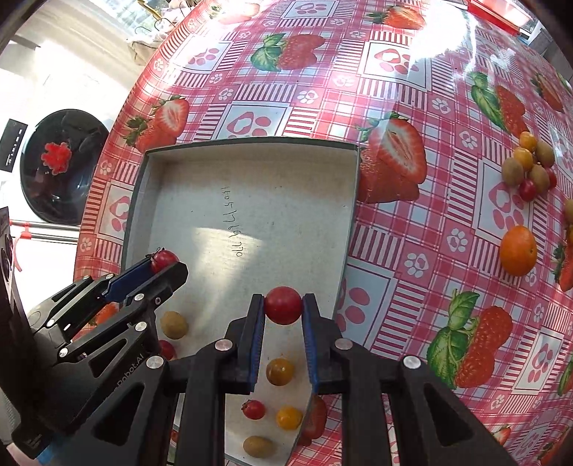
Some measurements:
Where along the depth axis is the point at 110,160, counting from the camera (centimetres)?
19.9 centimetres
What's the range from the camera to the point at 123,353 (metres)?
0.072 metres
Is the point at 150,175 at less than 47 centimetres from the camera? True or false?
true
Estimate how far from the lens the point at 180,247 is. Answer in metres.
0.204 metres
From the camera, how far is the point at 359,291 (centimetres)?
15.9 centimetres
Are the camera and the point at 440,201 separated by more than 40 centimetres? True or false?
false
